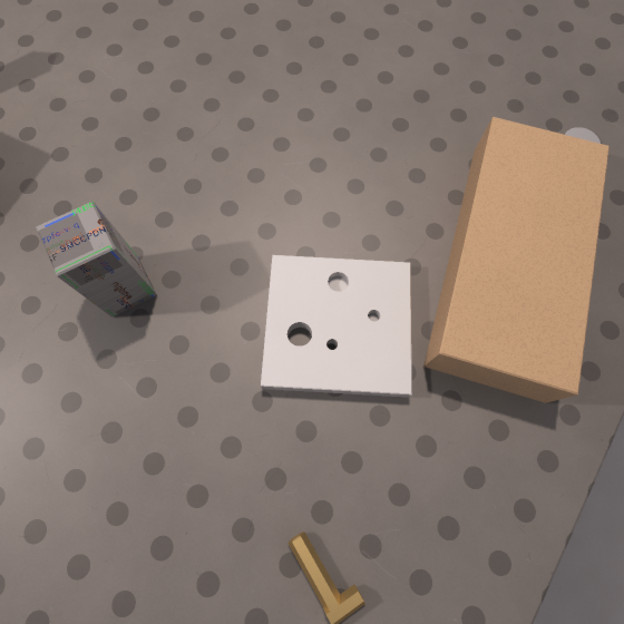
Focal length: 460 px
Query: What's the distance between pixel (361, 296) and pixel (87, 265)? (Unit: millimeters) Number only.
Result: 138
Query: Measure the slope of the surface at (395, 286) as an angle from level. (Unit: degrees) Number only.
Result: 0
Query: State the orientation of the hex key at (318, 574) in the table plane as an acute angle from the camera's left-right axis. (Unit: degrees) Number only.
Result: 58
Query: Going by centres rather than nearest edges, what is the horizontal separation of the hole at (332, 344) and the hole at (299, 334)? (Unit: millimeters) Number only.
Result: 18
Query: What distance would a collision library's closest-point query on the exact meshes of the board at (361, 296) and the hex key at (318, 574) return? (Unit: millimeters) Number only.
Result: 69
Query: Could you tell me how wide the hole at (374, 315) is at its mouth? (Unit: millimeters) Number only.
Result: 7
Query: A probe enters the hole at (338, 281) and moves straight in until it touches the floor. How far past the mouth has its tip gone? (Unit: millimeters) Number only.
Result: 6
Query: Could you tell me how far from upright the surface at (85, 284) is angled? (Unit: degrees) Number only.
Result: 0
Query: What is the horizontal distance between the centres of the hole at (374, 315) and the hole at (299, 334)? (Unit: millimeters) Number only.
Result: 42
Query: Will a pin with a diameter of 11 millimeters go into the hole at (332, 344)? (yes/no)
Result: No
